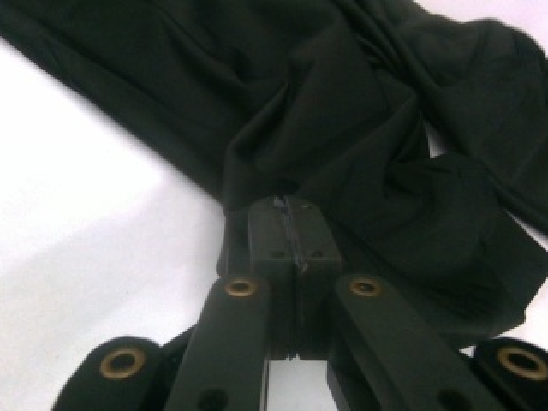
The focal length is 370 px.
pixel (278, 153) depth (cm) ... 16.9
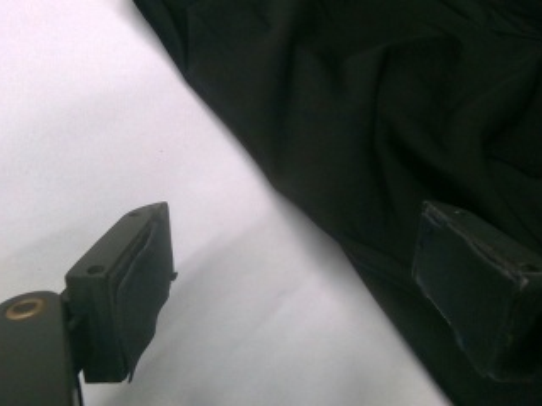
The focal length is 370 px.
pixel (19, 85) depth (cm) ... 14.7
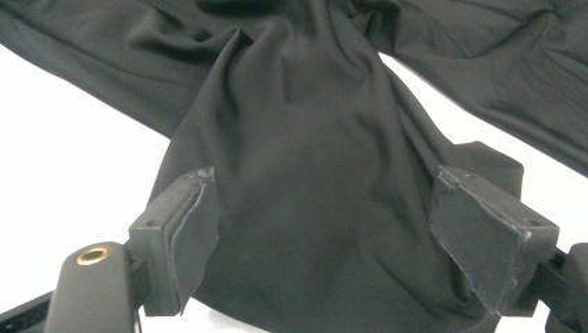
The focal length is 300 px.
pixel (217, 14) depth (cm) ... 21.0
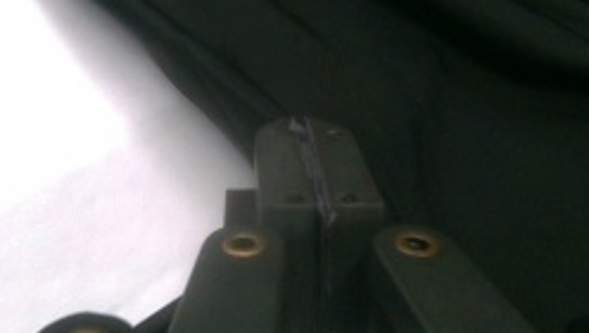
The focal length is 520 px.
pixel (333, 162) depth (cm) ... 8.6
